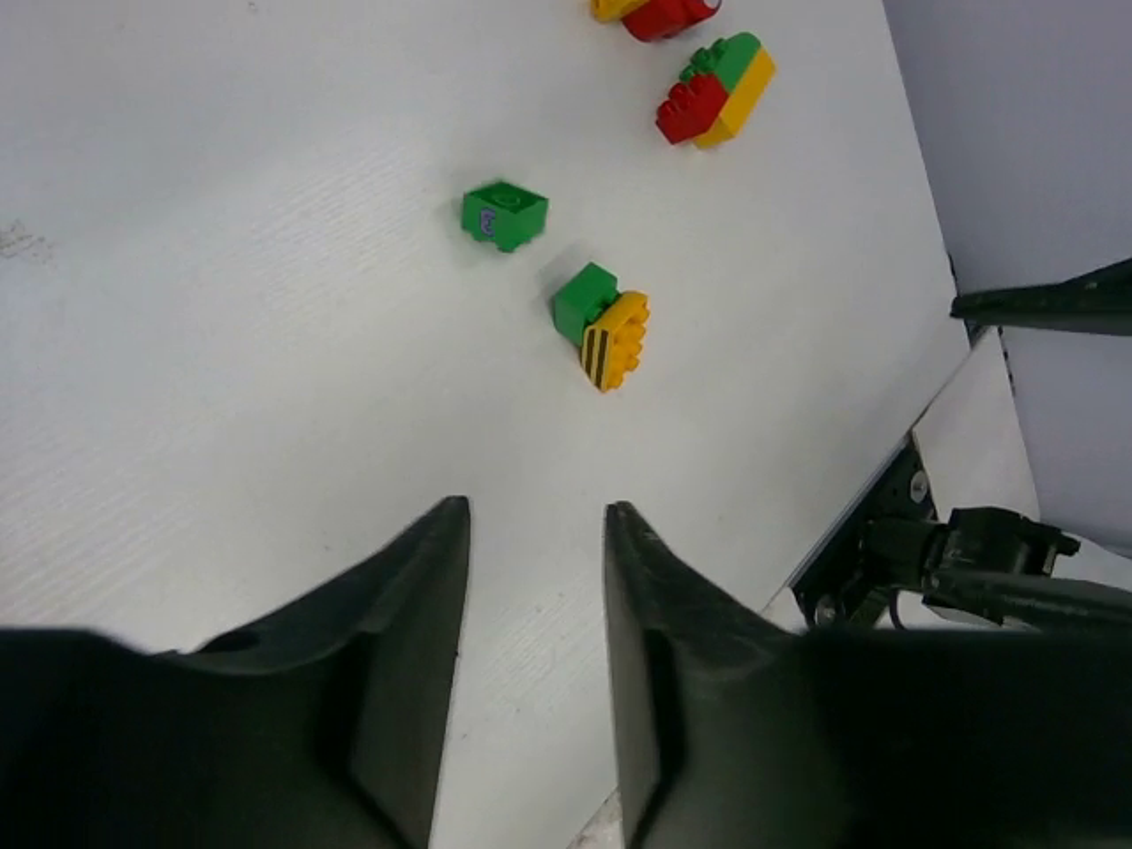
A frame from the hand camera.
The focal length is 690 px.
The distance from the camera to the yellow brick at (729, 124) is 42.0cm.
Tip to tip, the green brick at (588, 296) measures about 4.1cm.
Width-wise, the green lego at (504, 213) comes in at 4.1cm.
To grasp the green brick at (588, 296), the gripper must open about 2.5cm.
